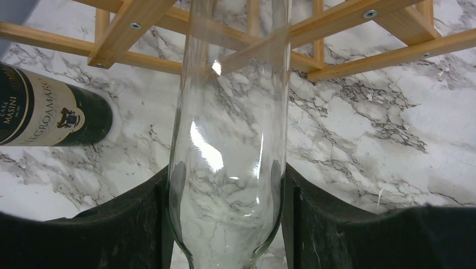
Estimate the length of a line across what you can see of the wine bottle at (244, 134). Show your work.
True size: about 5.4 cm
Edge pixels: (174, 131), (286, 136)
Apparent size = sqrt((286 - 174)^2 + (136 - 131)^2) = 112 px
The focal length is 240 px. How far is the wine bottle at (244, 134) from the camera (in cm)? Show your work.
Distance from the camera = focal length * true size / apparent size = 240 * 5.4 / 112 = 11.6 cm
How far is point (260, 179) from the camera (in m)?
0.108
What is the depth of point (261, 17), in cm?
11.8
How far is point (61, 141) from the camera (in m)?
0.261
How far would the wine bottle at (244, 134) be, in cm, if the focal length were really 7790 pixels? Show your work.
Distance from the camera = focal length * true size / apparent size = 7790 * 5.4 / 112 = 375.6 cm
